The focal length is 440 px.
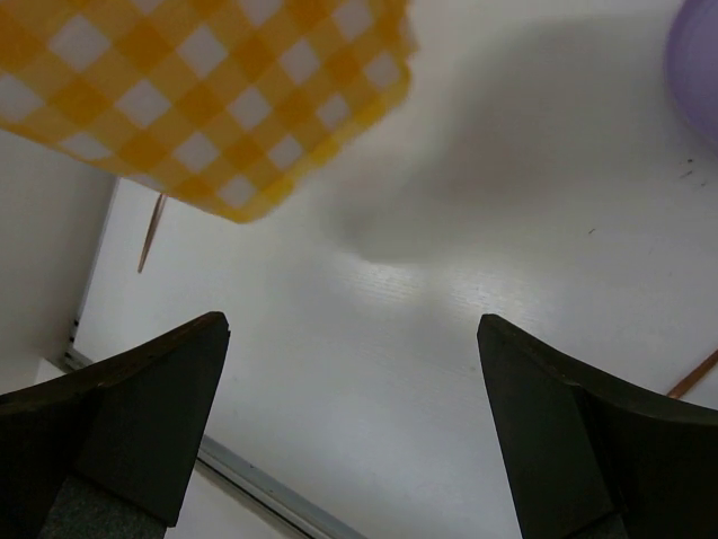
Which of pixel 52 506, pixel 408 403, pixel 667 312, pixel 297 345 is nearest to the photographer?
pixel 52 506

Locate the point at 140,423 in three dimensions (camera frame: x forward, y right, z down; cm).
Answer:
(9.5, -4.7, 3.3)

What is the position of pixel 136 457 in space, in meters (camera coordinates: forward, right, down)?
(0.094, -0.047, 0.040)

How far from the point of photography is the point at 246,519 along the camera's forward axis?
51.3 centimetres

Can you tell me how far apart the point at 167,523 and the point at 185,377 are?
0.04 meters

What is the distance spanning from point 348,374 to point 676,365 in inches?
11.61

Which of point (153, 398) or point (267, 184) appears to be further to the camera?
point (267, 184)

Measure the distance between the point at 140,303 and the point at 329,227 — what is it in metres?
0.36

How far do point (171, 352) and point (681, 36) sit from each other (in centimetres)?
45.6

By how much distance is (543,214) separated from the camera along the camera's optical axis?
39.4cm

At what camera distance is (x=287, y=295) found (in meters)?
0.54

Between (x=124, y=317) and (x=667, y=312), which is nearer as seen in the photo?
(x=667, y=312)

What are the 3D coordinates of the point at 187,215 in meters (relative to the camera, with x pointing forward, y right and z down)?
(0.656, -0.253, -0.079)

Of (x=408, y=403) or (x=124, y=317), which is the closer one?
(x=408, y=403)

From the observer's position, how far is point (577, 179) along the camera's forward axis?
0.38 metres

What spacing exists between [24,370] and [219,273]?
0.47 metres

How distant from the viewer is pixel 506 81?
0.43m

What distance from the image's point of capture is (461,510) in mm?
394

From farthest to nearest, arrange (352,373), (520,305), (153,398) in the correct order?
1. (352,373)
2. (520,305)
3. (153,398)

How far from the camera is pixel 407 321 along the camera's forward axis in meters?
0.45

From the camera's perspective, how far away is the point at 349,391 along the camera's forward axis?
471mm

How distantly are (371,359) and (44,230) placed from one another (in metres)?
0.64

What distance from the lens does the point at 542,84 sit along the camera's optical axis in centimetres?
41.2
